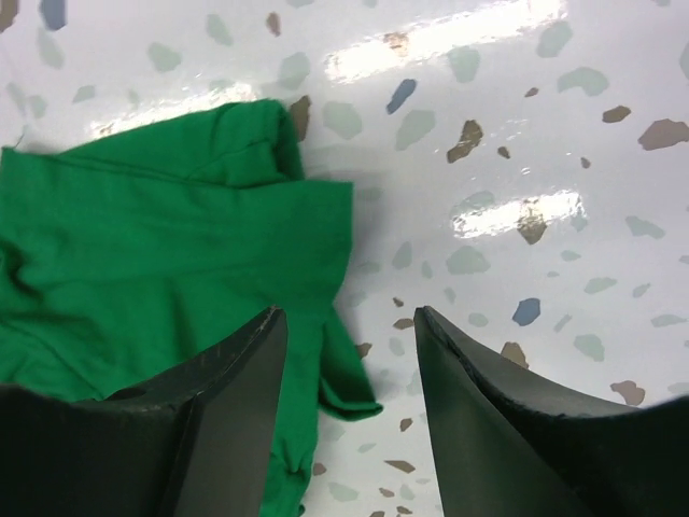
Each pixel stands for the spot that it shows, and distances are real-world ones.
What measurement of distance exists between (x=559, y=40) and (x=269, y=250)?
145 mm

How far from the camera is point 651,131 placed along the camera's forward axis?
6.78 inches

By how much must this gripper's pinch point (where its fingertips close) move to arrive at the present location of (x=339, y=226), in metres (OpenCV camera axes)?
(-0.004, -0.034, 0.029)

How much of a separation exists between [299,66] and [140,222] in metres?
0.10

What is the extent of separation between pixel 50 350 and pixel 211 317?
8.1 cm

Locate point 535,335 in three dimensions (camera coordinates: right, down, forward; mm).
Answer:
(91, 35, 211)

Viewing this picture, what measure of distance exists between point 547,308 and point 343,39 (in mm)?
154

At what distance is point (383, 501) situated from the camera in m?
0.26

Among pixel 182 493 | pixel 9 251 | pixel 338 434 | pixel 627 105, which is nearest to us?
pixel 182 493

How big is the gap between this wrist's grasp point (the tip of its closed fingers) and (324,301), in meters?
0.05

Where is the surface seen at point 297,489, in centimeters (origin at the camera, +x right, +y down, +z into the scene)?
(-3.0, 12.3, 23.1)

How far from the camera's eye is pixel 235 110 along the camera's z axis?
168mm

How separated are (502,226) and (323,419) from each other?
5.75 inches

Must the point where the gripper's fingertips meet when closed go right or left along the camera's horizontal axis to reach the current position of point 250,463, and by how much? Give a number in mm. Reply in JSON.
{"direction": "left", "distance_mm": 23}

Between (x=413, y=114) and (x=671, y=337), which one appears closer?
(x=413, y=114)

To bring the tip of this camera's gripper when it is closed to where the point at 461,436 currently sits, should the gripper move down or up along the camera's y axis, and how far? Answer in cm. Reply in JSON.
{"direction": "down", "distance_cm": 1.8}

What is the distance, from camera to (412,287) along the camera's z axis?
0.686ft

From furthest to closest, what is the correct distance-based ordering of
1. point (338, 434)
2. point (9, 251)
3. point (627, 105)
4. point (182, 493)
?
point (338, 434) → point (9, 251) → point (627, 105) → point (182, 493)

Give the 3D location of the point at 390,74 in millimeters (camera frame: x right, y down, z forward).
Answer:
(15, -79, 175)

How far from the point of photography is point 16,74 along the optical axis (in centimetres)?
19.2

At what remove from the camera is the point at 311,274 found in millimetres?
190

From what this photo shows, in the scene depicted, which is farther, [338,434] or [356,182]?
[338,434]

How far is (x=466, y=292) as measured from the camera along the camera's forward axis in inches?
8.15

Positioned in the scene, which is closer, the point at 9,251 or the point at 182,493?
the point at 182,493

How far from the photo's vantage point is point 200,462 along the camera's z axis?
6.8 centimetres

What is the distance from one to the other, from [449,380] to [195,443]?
5.7 centimetres

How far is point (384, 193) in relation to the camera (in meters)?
0.19
